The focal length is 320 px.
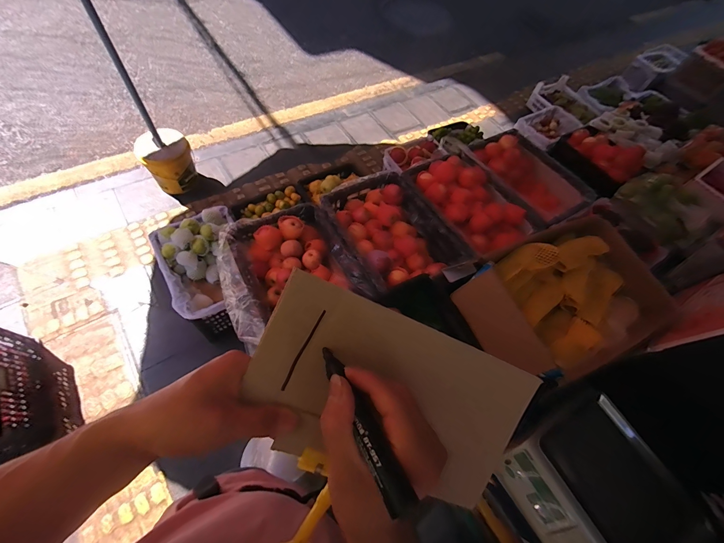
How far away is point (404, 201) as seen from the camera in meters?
1.249

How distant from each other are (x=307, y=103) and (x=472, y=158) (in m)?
1.756

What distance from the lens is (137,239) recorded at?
169.5 cm

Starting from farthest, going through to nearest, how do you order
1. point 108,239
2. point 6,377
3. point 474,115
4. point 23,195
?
point 474,115 → point 23,195 → point 108,239 → point 6,377

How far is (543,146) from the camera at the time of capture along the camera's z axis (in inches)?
85.73

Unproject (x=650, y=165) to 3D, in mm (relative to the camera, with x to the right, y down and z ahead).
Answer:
(1941, -715, 2125)

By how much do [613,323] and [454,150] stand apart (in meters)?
0.862

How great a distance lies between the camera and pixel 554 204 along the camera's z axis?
137.9 centimetres

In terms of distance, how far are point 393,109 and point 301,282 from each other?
254.9 cm

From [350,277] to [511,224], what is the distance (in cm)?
67.7

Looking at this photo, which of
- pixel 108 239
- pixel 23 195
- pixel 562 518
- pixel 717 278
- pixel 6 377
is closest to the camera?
pixel 562 518

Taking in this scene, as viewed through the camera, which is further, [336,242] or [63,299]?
[63,299]

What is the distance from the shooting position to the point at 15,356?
128.0 centimetres

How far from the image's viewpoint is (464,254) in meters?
1.078

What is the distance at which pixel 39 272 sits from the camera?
5.042ft

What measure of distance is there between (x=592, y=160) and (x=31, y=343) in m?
3.210

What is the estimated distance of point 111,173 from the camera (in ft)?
6.436

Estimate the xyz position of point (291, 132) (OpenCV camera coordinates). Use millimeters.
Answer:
(-487, -961, 2184)

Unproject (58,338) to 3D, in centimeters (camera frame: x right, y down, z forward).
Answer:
(-137.1, 30.3, 142.7)

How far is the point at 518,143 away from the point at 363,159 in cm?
101.9

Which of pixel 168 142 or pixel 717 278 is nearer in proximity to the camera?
pixel 717 278

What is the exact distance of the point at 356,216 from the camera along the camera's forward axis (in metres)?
1.163

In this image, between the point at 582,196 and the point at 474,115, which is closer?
the point at 582,196
